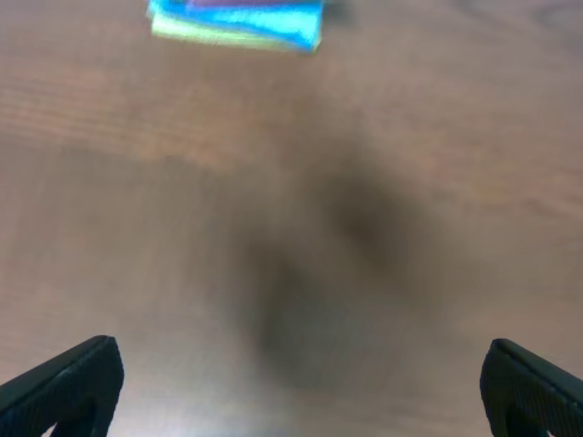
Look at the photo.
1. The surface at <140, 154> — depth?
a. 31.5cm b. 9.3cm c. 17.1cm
a.
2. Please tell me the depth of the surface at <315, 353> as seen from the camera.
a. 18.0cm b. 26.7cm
b.
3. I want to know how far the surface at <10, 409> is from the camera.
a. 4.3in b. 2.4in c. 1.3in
b.
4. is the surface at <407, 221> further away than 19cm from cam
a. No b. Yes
b.
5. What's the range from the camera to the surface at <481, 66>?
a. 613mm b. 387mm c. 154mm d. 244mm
b.
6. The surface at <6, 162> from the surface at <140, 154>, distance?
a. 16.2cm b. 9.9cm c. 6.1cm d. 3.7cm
b.
